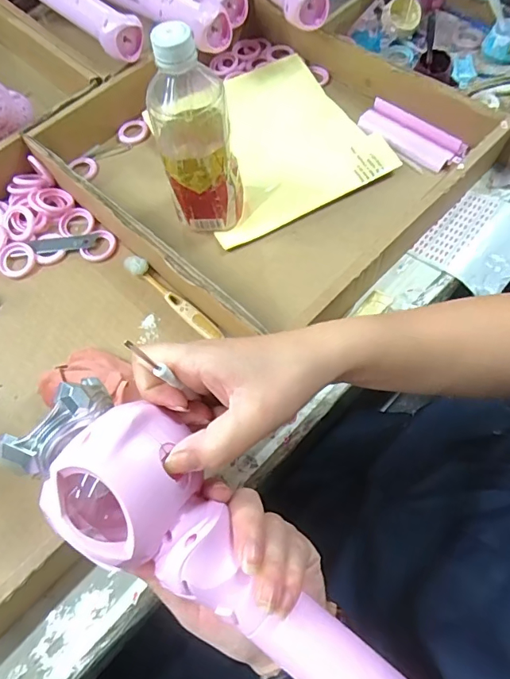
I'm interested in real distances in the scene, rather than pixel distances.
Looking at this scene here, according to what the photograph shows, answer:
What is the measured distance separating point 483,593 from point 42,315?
0.427m

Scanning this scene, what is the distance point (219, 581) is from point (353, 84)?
0.566 metres

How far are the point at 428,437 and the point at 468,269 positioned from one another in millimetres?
169

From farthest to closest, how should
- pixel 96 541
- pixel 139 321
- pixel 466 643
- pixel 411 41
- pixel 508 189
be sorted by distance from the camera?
pixel 411 41 > pixel 508 189 > pixel 139 321 > pixel 466 643 > pixel 96 541

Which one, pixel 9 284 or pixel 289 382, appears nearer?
pixel 289 382

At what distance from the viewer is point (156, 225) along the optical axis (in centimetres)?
49.6

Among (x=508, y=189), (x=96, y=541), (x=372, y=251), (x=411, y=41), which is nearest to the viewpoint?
(x=96, y=541)

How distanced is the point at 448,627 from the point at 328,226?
34.8cm

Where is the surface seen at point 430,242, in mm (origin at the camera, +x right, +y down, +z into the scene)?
(176, -98, 471)

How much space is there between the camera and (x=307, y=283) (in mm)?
449

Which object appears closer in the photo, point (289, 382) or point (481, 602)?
point (289, 382)

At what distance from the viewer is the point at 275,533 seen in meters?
0.267

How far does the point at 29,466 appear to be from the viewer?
0.844 feet

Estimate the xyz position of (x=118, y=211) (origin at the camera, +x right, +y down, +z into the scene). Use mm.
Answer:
(-129, -121, 444)

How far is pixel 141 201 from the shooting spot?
1.683ft

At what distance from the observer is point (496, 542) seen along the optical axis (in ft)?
1.064

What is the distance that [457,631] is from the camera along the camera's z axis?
28.7 centimetres

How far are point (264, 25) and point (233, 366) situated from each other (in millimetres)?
547

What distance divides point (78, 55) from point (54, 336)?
352mm

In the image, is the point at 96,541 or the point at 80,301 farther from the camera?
the point at 80,301

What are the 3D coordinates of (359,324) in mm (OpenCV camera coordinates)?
(66, -10, 297)

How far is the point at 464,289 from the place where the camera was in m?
0.454

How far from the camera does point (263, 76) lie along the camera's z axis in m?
0.566
